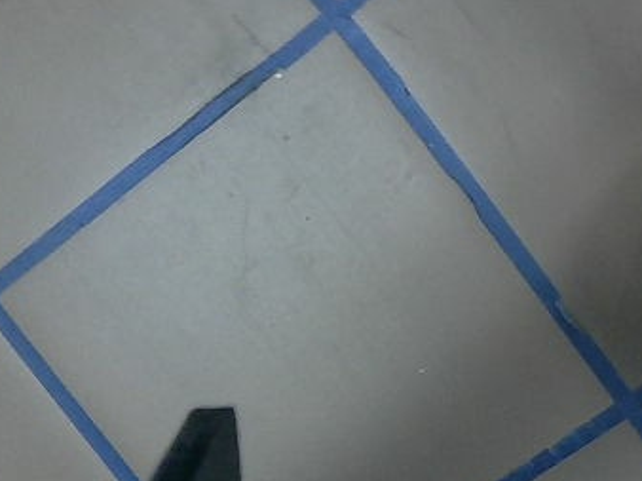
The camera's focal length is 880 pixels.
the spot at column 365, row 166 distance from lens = 17.1 inches.
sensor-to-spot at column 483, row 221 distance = 16.7 inches.
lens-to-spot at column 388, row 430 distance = 17.8 inches.
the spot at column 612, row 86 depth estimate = 15.8 inches.
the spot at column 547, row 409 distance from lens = 16.9 inches.
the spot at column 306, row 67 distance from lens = 17.1 inches.
